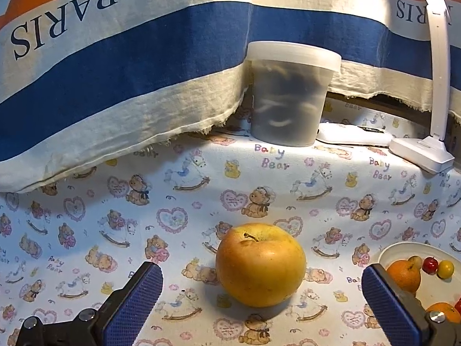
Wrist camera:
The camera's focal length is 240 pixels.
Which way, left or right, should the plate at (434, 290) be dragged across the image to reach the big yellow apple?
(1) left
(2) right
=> (1) left
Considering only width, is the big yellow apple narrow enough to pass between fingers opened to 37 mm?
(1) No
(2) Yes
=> (1) No
